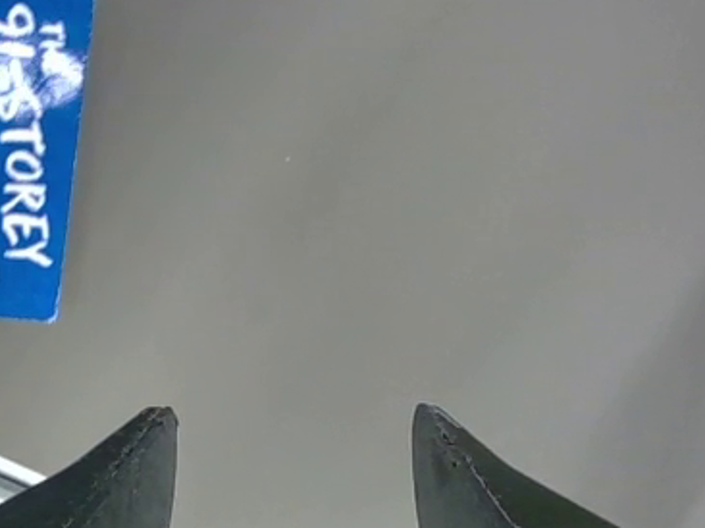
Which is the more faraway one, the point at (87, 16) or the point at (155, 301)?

the point at (155, 301)

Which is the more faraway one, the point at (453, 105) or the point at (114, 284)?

the point at (453, 105)

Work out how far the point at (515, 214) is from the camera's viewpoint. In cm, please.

~42.5 centimeters

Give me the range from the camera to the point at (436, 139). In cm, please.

~39.1 centimeters

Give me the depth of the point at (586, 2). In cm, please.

~41.3 centimeters

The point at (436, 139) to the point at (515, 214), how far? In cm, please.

~6.8 centimeters

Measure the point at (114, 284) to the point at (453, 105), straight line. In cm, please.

~19.0 centimeters

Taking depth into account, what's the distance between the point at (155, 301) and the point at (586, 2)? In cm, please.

~27.0 centimeters

